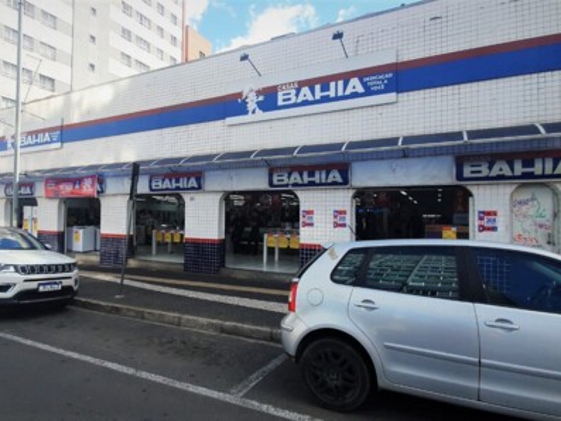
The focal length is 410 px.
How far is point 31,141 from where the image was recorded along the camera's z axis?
15.2 m

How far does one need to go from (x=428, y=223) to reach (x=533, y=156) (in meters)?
3.34

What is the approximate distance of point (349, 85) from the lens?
9704 mm

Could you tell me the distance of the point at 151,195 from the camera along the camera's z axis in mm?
13123

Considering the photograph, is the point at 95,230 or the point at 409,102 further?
the point at 95,230

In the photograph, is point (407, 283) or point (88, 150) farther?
point (88, 150)

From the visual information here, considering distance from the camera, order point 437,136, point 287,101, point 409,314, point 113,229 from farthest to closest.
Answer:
point 113,229 > point 287,101 > point 437,136 > point 409,314

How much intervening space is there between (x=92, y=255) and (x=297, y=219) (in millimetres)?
7464

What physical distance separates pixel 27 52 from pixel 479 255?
37176 mm

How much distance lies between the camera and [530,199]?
8.36 m

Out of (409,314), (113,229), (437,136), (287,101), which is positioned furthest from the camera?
(113,229)

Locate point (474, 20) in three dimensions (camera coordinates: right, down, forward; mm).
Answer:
(3880, -3869, 8803)

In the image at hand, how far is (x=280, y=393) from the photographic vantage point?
4.18 m

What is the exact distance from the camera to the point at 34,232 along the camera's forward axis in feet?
49.0

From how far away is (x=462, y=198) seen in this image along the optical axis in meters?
9.40

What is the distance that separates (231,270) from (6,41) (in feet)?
99.8

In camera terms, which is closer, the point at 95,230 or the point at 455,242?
the point at 455,242

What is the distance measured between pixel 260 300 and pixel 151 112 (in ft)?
24.8

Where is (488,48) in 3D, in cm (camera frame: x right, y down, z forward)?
(408, -322, 865)

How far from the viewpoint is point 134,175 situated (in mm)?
8524

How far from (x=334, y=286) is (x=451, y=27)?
7.36 metres

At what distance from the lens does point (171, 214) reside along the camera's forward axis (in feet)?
58.8

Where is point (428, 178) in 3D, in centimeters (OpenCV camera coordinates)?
(304, -66, 890)
